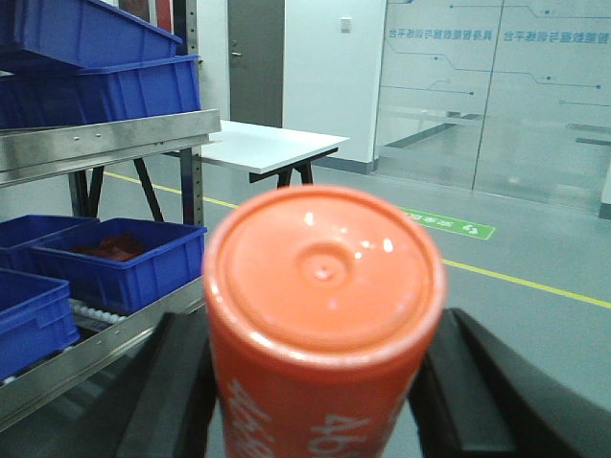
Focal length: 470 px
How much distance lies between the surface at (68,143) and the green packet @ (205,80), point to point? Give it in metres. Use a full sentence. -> I can't answer that: there isn't a green packet in the photo.
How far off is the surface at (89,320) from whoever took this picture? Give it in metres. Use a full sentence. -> As far as I can tell, the surface at (89,320) is 1.34m from the camera.
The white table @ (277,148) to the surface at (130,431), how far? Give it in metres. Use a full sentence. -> A straight line from the white table @ (277,148) to the surface at (130,431) would be 1.88m long.
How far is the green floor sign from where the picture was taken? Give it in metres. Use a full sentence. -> The green floor sign has a depth from the camera of 3.11m.
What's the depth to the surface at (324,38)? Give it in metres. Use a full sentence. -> The distance between the lens and the surface at (324,38) is 4.06m.
